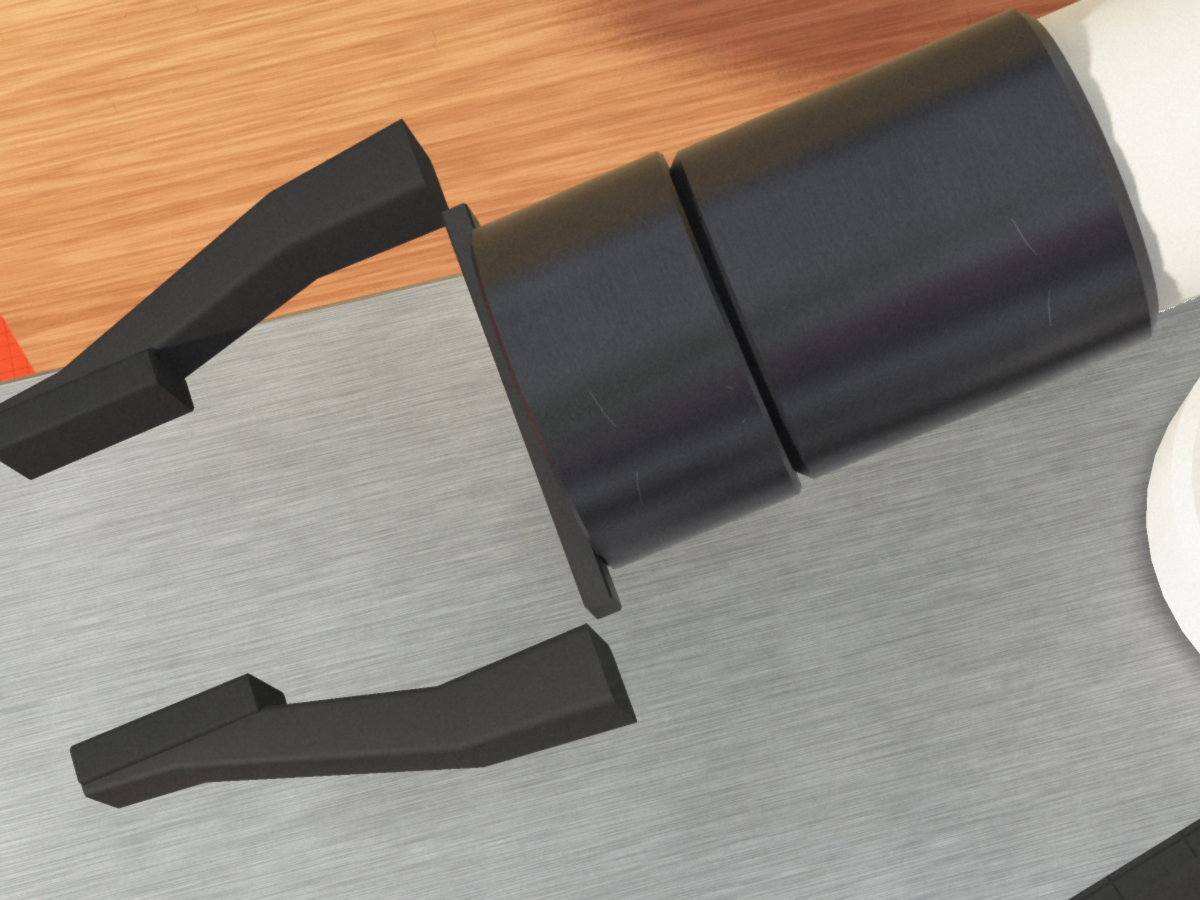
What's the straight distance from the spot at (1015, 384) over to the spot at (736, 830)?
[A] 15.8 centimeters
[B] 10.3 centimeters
A
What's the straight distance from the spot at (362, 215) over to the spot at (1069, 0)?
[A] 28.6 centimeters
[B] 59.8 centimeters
B
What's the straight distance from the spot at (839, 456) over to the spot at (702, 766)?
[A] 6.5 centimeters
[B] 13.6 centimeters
B
